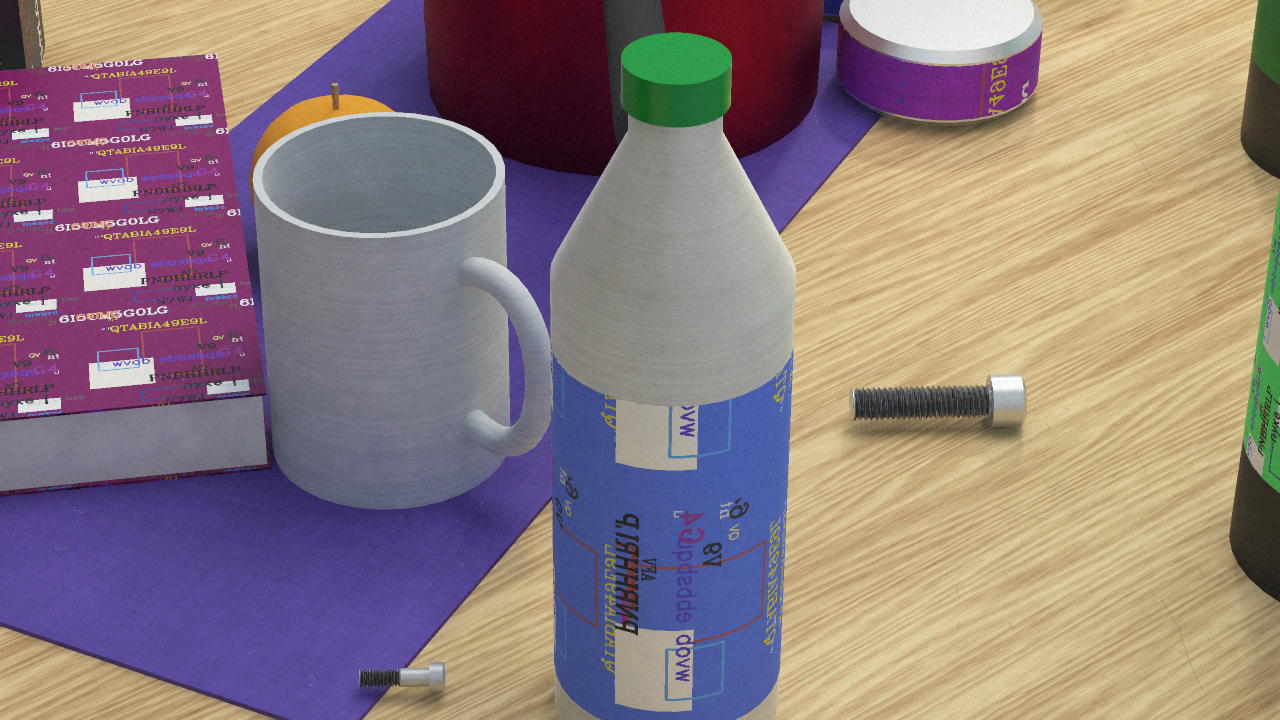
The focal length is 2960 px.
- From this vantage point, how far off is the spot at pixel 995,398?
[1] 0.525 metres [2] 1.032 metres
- [2]
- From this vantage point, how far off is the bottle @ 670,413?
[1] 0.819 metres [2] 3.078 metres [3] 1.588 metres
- [1]
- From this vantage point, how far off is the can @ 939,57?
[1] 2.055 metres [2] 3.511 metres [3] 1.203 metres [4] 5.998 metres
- [3]
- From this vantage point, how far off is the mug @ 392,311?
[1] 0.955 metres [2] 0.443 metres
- [1]
